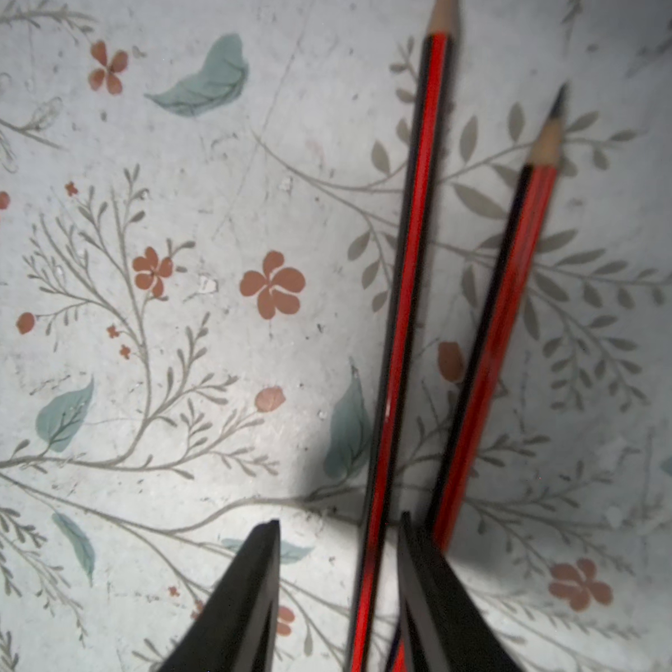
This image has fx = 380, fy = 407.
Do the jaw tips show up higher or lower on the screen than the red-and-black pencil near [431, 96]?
lower
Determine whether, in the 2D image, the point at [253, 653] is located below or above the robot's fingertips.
below
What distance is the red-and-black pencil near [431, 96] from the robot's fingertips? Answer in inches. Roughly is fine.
4
